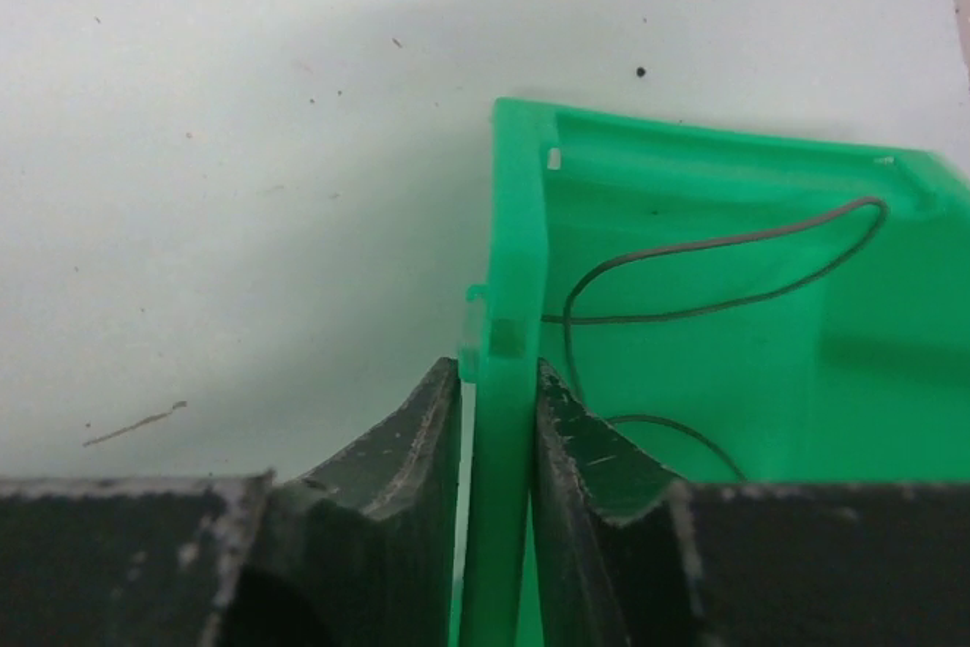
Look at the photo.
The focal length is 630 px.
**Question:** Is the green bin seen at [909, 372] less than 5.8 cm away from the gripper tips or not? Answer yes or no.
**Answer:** no

